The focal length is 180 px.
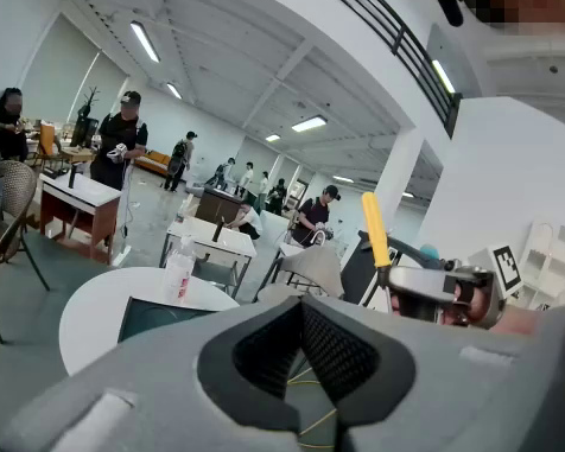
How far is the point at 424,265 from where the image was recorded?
0.98m

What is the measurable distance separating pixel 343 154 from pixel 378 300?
394.0 cm

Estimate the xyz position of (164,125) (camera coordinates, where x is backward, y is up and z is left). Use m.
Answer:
(-4.201, 2.758, 3.430)

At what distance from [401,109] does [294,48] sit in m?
1.45

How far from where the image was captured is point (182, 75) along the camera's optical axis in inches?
121.32

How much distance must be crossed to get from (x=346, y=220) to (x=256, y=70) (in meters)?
3.85

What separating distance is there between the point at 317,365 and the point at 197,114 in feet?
19.52

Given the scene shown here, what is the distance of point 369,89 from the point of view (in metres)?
1.47

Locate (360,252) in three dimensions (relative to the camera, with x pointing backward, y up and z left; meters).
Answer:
(-1.397, -0.226, -0.638)

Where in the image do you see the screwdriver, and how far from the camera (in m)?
[374,227], 0.192 m

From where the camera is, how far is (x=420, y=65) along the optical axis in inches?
63.37

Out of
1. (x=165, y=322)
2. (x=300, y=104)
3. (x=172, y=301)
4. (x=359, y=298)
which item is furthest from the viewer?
(x=300, y=104)

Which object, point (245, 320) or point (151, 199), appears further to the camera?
point (151, 199)

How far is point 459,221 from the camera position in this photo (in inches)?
65.74

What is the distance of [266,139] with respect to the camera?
15.020 ft

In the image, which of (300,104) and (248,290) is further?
(300,104)

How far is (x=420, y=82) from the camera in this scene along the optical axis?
5.528 ft

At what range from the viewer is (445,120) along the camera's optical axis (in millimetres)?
2076
